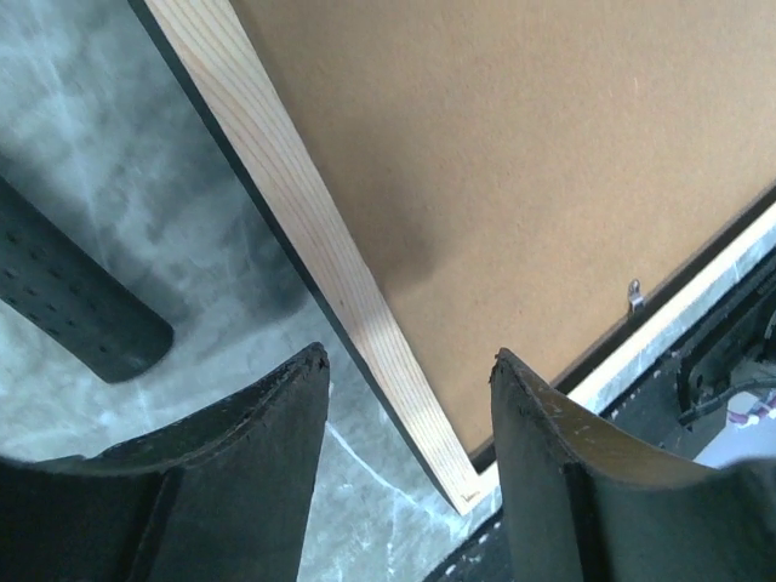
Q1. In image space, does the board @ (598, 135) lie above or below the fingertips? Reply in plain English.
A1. The board @ (598, 135) appears above the fingertips in the image.

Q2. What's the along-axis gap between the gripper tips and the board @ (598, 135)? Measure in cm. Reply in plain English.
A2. Along where the gripper points, the separation between its tips and the board @ (598, 135) is 9.1 centimeters.

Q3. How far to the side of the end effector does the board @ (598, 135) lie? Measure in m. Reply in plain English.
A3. Measured sideways from the fingers, the position of the board @ (598, 135) is 0.068 meters right.

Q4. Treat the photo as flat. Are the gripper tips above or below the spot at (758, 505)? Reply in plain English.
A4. The gripper tips appear above the spot at (758, 505) in the photo.

